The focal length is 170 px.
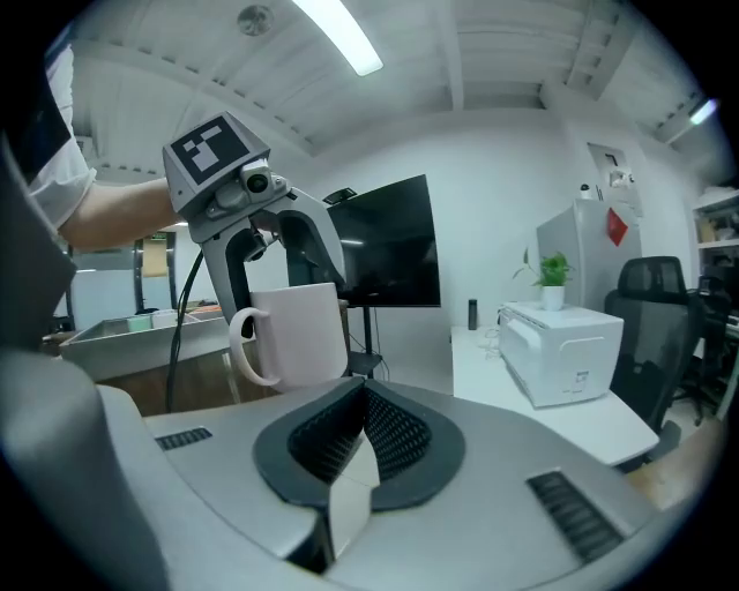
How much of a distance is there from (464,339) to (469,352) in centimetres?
19.0

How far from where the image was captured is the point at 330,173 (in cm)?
167.8

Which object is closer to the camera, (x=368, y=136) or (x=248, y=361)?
(x=248, y=361)

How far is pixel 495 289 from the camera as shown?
113.9 centimetres

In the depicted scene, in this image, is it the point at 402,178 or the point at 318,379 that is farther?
the point at 402,178

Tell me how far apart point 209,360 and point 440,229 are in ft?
5.022

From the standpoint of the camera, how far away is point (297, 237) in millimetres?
188

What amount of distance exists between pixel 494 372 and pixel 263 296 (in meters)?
0.829

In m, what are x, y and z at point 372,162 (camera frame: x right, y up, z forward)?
(0.080, 1.270, 1.471)

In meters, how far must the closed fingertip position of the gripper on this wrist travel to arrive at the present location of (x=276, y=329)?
0.064

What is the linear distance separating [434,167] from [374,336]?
1.593 metres

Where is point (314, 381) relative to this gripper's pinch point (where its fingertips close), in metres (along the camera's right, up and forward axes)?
(-0.032, -0.017, 0.018)

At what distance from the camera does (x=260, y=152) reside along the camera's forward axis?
110 mm

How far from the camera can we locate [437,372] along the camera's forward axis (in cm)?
136.9

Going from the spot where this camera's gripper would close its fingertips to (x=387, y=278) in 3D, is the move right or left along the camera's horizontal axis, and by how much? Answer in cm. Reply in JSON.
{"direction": "right", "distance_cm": 13.6}

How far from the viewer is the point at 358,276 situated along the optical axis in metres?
1.066

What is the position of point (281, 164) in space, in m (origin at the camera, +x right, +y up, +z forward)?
(-1.172, 1.810, 2.005)

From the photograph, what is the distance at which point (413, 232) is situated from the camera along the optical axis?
2.830 ft

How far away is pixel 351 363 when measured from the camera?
3.732 feet

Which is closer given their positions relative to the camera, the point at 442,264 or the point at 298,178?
the point at 442,264

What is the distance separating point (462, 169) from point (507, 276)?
0.933 m

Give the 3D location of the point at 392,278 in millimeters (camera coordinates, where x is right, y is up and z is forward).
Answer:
(153, 75, 953)

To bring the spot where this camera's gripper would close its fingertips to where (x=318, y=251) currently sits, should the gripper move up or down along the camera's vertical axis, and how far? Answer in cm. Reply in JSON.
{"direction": "up", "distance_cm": 9.5}

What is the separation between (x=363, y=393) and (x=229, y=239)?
157 mm

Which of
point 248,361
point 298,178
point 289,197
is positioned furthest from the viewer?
point 298,178

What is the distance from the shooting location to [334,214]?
1.125 meters

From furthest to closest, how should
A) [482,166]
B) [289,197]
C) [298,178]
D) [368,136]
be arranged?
1. [298,178]
2. [368,136]
3. [482,166]
4. [289,197]
